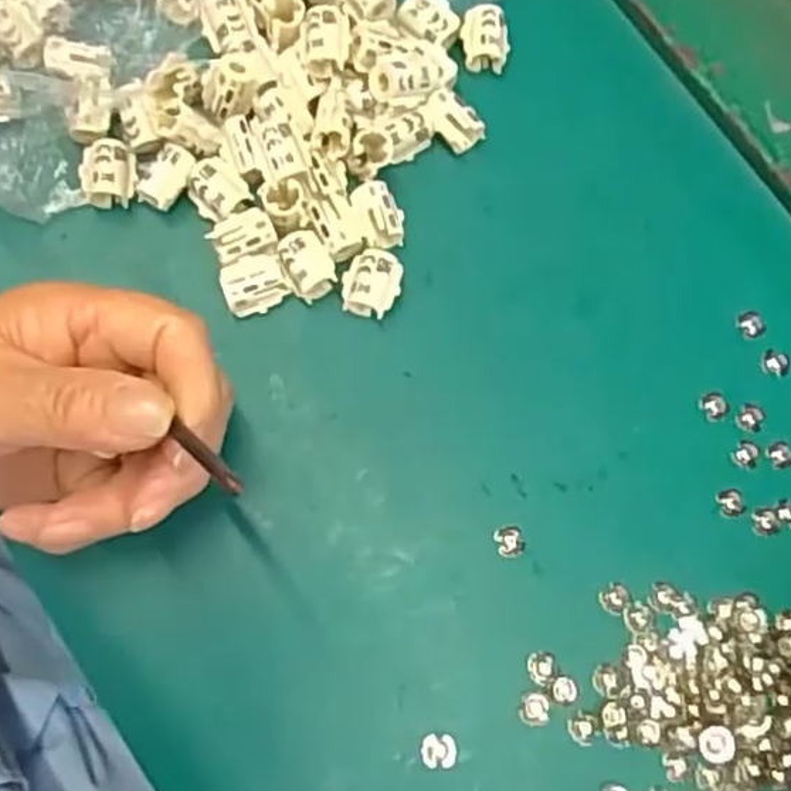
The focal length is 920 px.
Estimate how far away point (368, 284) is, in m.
0.32
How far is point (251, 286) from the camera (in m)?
0.32
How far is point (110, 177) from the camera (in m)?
0.33
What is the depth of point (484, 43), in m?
0.35
